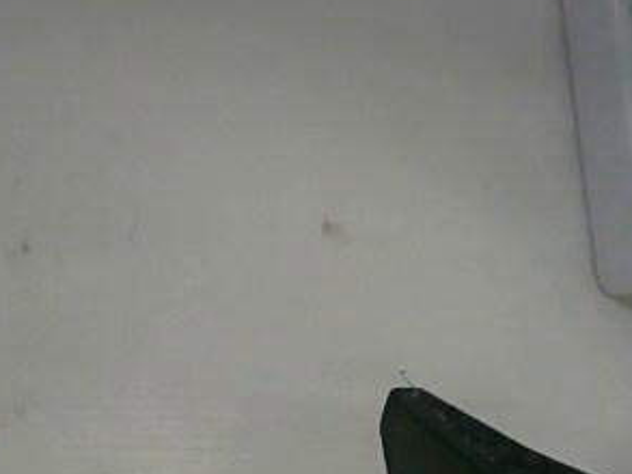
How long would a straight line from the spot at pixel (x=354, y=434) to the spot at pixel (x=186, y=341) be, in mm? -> 119 mm
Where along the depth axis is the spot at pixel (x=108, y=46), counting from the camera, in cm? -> 46.9 cm
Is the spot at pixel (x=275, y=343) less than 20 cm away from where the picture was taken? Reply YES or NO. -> NO
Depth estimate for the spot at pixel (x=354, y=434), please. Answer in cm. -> 49.6 cm
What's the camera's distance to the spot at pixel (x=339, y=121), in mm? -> 552 mm
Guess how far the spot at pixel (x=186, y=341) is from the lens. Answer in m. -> 0.449 m
